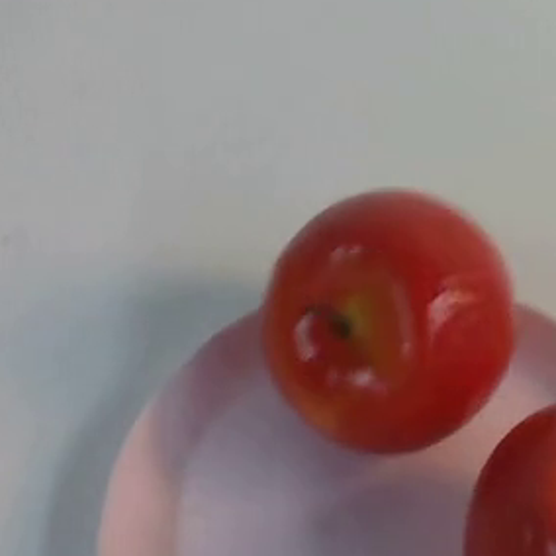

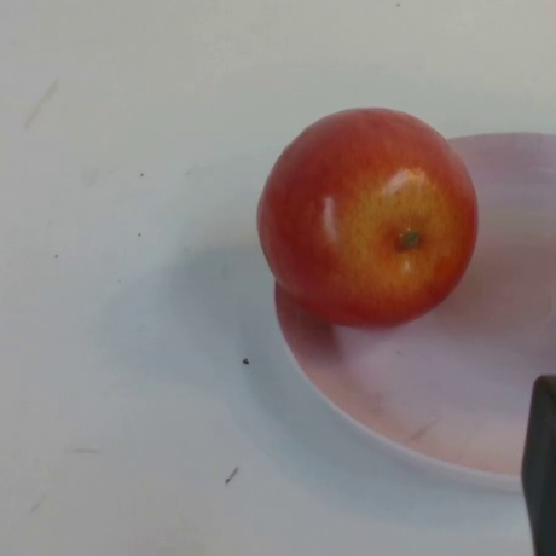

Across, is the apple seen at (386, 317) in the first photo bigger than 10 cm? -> no
